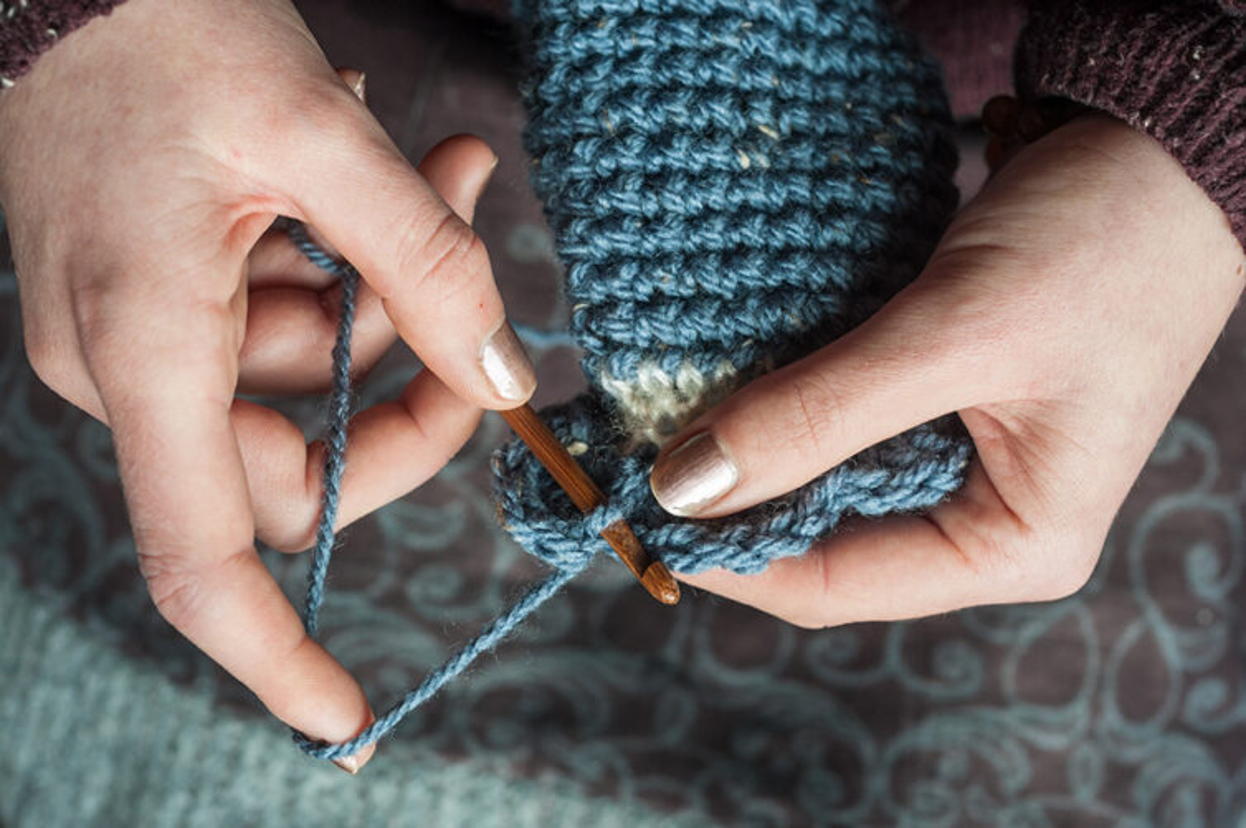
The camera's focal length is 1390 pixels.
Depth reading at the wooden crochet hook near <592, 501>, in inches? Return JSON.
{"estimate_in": 8.7}
